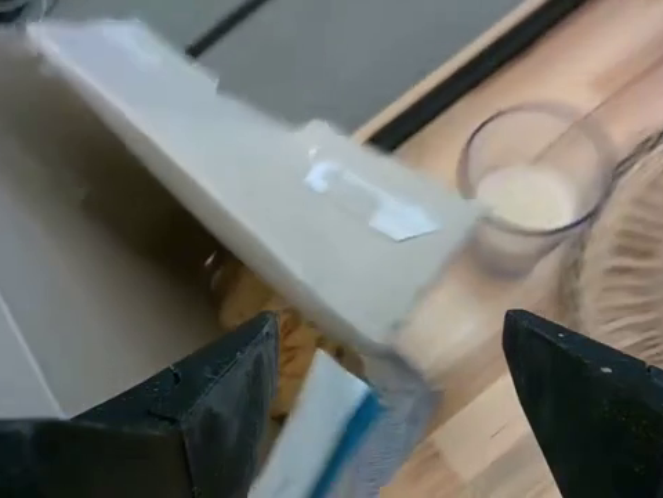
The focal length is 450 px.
Taking depth into account, what's the distance between the point at (557,157) and the point at (655,126) (mm)?
Answer: 88mm
The point at (655,126) — depth (mm)?
Answer: I'd estimate 388mm.
Tell me the distance from the camera to the point at (557,157). Answer in mm.
Answer: It's roughly 404mm from the lens.
What distance is the point at (200,440) from the camera at (mm)?
Answer: Depth: 66mm.
Distance of the point at (200,440) relative to the point at (492,284) (mm)?
Answer: I get 354mm.
Q: distance between the point at (572,266) and the point at (455,323) (mm)?
Answer: They're about 111mm apart.
What's the distance from my viewpoint to the point at (572,266) (mm)?
Answer: It's 371mm away.
depth from camera for the point at (492,284)
Answer in mm.
Answer: That's 382mm.
